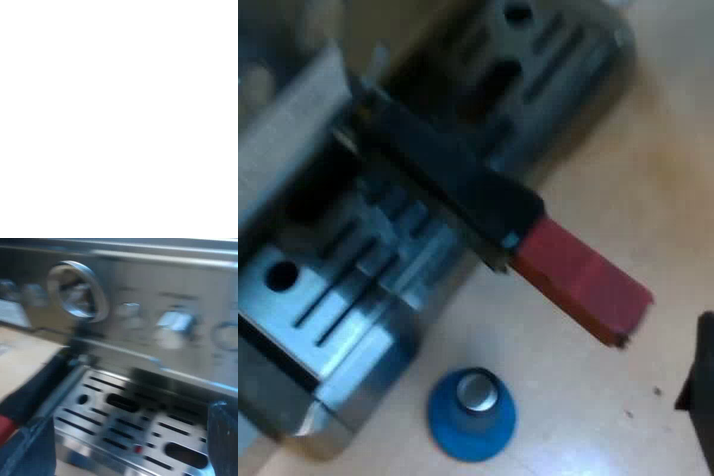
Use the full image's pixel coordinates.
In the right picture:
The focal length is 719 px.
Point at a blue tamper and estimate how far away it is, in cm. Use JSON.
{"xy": [471, 417], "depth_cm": 35.9}
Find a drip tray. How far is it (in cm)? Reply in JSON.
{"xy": [345, 286], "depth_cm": 38.9}
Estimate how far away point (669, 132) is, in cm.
49.2
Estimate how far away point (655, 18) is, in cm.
53.0
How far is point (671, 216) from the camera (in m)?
0.466
